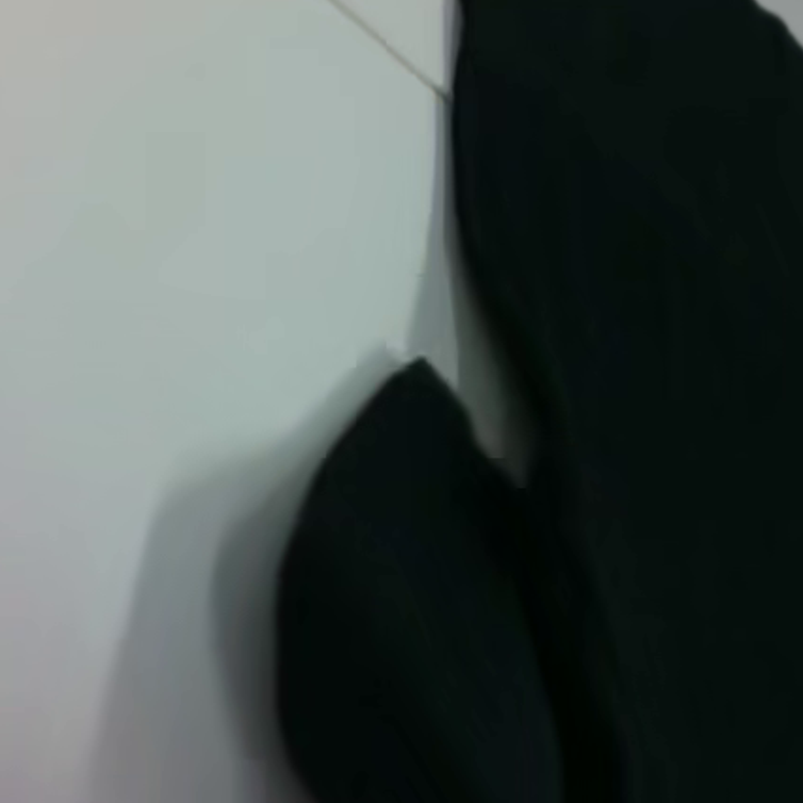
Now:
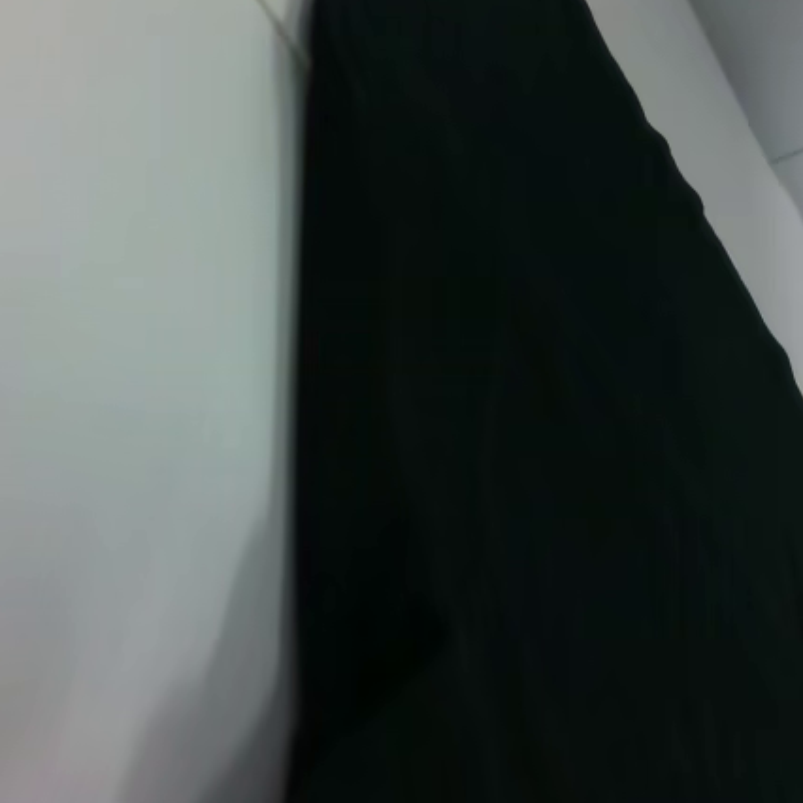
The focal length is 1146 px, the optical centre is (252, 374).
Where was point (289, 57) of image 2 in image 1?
[453, 115]
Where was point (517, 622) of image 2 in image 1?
[732, 534]
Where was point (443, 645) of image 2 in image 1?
[679, 571]
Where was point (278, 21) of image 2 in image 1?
[436, 86]
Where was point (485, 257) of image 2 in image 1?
[643, 222]
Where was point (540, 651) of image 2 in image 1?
[755, 551]
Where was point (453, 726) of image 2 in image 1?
[699, 632]
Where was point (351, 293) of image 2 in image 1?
[546, 302]
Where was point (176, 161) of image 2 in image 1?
[398, 249]
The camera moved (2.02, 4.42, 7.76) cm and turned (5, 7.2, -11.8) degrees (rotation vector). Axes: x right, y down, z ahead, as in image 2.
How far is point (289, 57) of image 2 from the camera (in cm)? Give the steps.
Same point in image 1: (453, 115)
Lens distortion: small
Without the rotation = (453, 115) rotated by (-5, -7.2, 11.8) degrees = (343, 251)
Parallax in y = 251 - 57 = 194 px
Pixels from centre = 251 - 374 = -123 px
Depth = (focal length · move down - pixels from centre · move ahead) / parallax = (1146 · 4.42 - (-123) · 7.76) / 194 = (5065.32 - (-954.48)) / 194 = 6019.8 / 194 = 31.0 cm
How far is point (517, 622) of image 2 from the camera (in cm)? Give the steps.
Same point in image 1: (732, 534)
Lens distortion: small
Without the rotation = (732, 534) rotated by (-5, -7.2, 11.8) degrees = (527, 707)
Parallax in y = 707 - 622 = 85 px
Pixels from centre = 707 - 374 = 333 px
Depth = (focal length · move down - pixels from centre · move ahead) / parallax = (1146 · 4.42 - 333 · 7.76) / 85 = (5065.32 - 2584.08) / 85 = 2481.24 / 85 = 29.2 cm
